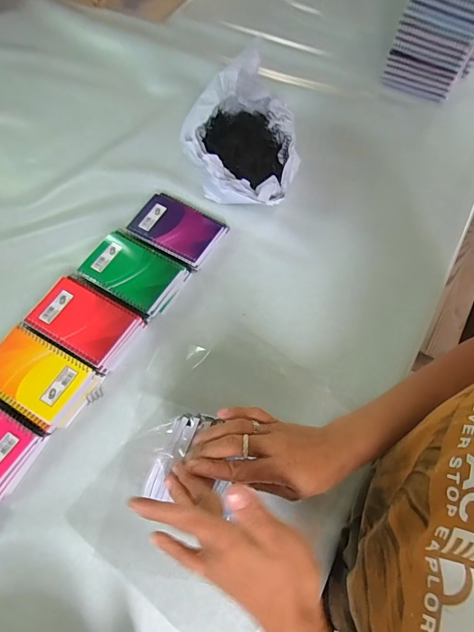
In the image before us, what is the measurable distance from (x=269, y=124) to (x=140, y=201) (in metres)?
0.240

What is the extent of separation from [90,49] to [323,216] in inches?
24.28

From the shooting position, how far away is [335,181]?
64.6cm

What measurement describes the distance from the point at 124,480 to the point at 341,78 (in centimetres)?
81.5

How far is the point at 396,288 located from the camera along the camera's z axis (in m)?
0.527

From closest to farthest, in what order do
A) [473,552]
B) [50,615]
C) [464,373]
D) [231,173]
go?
1. [473,552]
2. [464,373]
3. [50,615]
4. [231,173]

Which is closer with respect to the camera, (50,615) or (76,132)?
(50,615)

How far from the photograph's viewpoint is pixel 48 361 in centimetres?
49.0

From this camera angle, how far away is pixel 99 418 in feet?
1.573

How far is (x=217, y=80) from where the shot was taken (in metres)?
0.577

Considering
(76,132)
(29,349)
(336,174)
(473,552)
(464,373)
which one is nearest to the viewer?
(473,552)

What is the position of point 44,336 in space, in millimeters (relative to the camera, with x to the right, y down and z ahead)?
(-250, 34, 505)

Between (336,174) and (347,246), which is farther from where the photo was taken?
(336,174)

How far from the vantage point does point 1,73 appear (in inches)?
32.52

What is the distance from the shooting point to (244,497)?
0.753ft

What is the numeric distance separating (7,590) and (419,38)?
3.276 ft

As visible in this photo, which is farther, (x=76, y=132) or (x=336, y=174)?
(x=76, y=132)

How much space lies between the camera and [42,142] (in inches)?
28.84

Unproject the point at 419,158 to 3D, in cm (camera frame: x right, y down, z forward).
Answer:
(33.0, -27.4, 64.3)

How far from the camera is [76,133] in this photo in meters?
0.726

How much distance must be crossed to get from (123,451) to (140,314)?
0.184m

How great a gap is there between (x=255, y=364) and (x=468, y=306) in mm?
1032

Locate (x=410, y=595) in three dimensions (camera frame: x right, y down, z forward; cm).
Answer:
(11.0, 17.6, 19.6)
